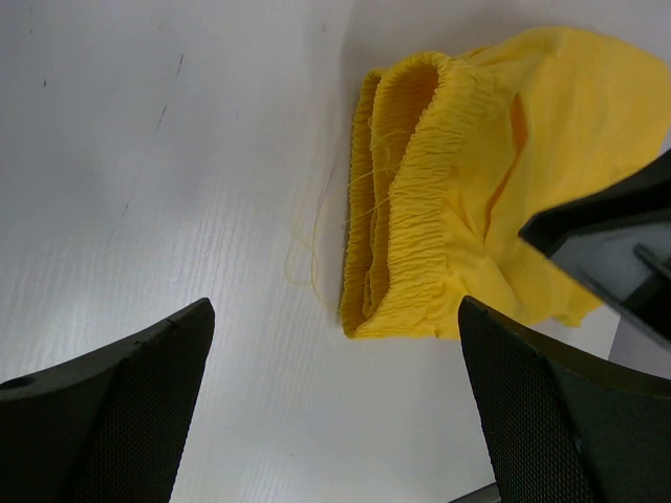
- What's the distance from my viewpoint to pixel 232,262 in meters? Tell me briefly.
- I'd estimate 0.222 meters.
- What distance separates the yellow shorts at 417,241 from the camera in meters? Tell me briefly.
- Its depth is about 0.246 meters.
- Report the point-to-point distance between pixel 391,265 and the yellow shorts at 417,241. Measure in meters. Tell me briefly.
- 0.022 meters
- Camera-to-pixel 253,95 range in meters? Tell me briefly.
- Close to 0.209 meters.
